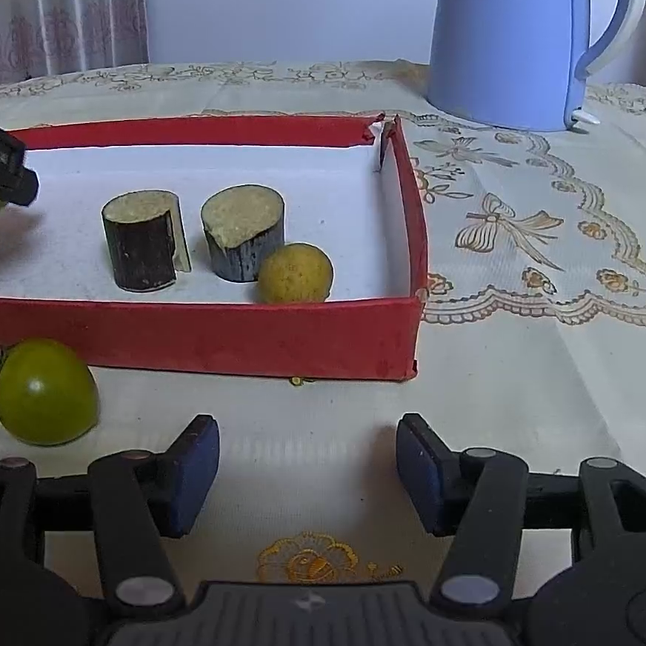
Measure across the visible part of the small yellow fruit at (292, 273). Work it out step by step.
Actual span ~ 2.9 cm
Endpoints: (258, 273), (333, 273)
Span in the image = 333 - 258 = 75 px
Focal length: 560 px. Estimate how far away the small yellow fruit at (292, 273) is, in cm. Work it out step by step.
Distance = focal length * actual span / span in the image = 560 * 2.9 / 75 = 21.7 cm
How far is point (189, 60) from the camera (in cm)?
128.2
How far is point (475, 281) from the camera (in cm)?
24.5
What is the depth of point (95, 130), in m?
0.333
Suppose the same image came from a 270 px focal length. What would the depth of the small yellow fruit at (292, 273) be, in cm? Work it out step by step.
Distance = focal length * actual span / span in the image = 270 * 2.9 / 75 = 10.4 cm
